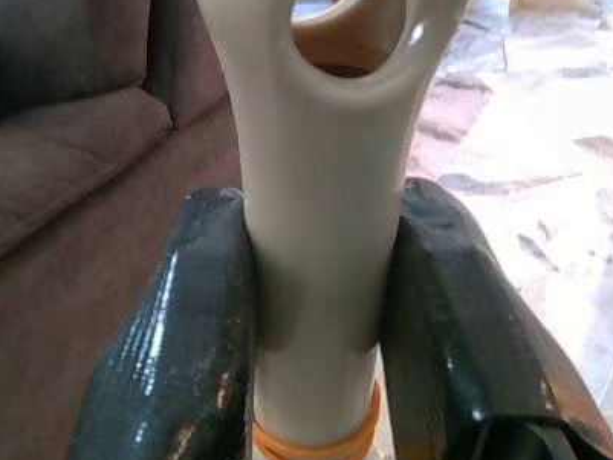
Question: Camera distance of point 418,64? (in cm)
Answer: It's 6.5 cm away.

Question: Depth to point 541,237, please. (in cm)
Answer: 133.0 cm or so.

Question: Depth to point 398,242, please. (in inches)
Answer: Looks like 3.4 in.

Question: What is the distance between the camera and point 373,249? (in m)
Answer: Around 0.080 m.

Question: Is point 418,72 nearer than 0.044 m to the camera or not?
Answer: no

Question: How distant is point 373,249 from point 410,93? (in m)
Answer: Approximately 0.022 m.

